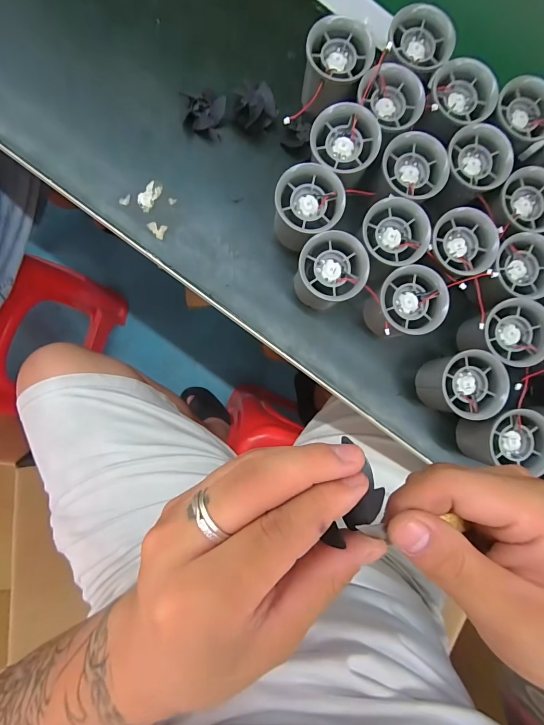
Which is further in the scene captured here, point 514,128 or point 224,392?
point 224,392

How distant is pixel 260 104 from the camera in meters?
0.30

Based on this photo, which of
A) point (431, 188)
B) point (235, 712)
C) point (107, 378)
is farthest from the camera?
point (107, 378)

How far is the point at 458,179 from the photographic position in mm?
294

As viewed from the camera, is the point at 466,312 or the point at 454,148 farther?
the point at 466,312

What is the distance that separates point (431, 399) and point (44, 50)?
48.2cm

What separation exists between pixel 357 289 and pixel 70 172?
0.28 meters

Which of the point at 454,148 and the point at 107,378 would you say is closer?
the point at 454,148

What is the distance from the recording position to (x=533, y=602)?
0.13 metres

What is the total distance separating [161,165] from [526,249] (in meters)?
0.34

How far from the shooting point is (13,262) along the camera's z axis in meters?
0.57

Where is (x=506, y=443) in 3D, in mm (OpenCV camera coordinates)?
(198, 68, 290)

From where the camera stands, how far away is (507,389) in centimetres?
28.1

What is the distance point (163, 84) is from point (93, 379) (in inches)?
13.87

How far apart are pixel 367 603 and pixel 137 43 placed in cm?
55.3

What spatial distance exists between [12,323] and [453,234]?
71.7 cm

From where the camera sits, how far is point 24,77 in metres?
0.31

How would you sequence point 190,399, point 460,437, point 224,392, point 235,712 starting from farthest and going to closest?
point 224,392
point 190,399
point 460,437
point 235,712

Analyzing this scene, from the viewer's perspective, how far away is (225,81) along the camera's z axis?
13.09 inches

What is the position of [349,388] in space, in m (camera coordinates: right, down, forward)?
(0.074, 0.024, 0.326)

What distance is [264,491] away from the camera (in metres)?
0.13

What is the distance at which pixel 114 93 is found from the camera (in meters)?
0.32

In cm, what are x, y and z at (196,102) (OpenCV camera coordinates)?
(-6.9, -23.8, 31.3)
